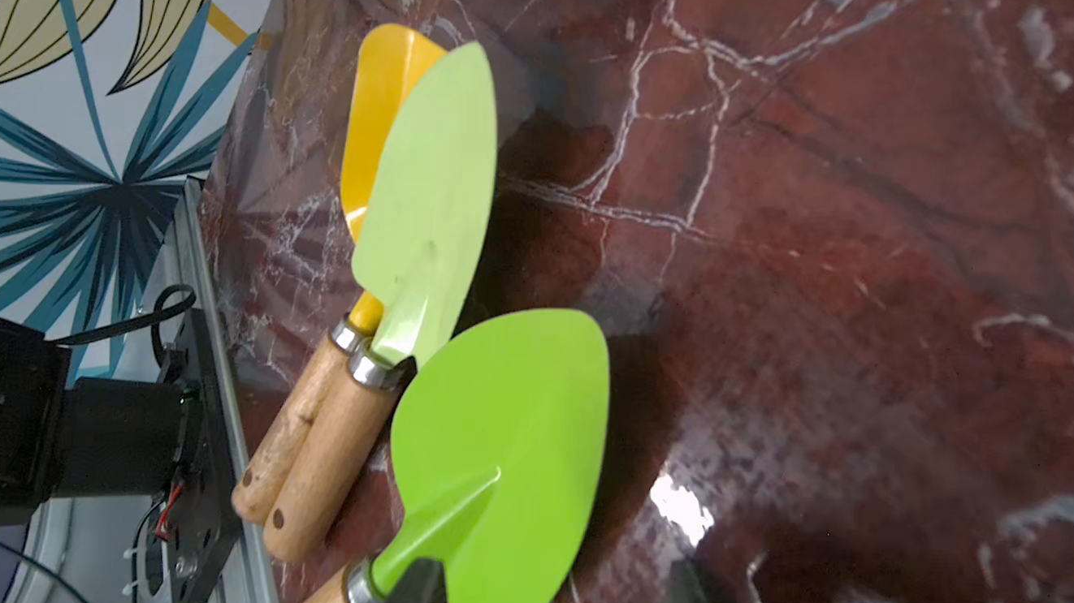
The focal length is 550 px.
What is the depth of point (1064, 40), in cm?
9.0
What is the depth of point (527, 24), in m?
0.20
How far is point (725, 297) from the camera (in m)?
0.12
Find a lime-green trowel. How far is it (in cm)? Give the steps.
Location: (428, 209)
Edges: (328, 529), (480, 45)
Size in the image = √((480 - 328)² + (529 - 45)²) = 507 px
Physical size ≈ 17.6 cm
Distance = focal length · physical size / size in the image = 550 · 17.6 / 507 = 19.1 cm
